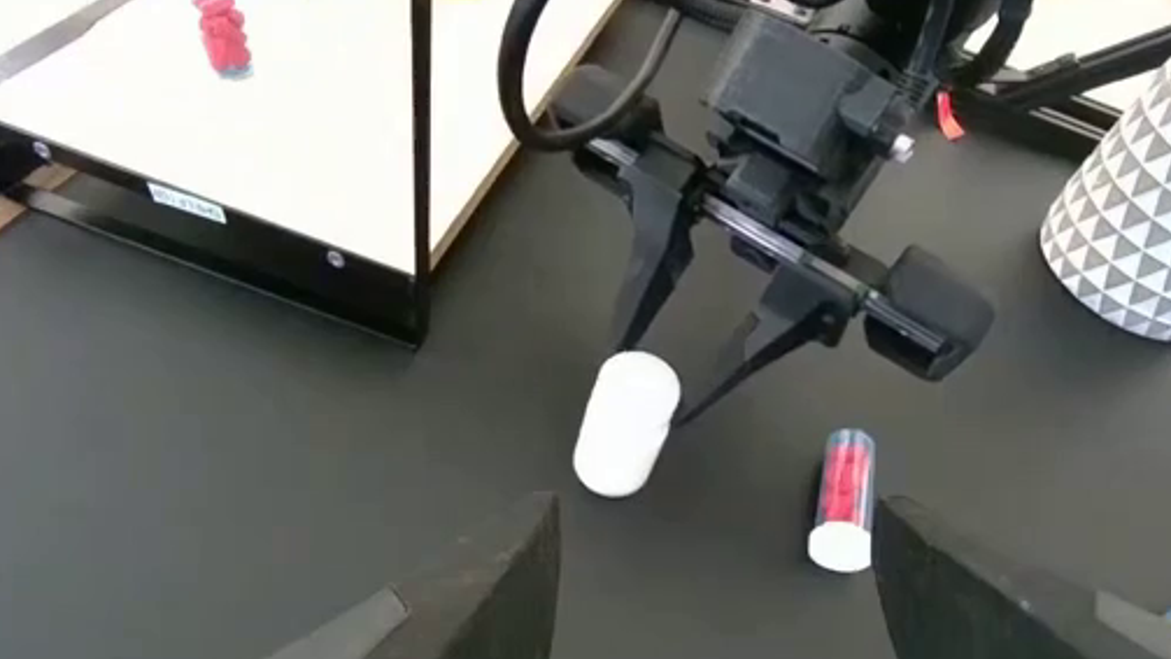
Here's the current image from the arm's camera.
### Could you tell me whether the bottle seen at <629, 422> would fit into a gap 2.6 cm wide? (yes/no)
no

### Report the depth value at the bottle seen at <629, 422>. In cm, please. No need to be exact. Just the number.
28

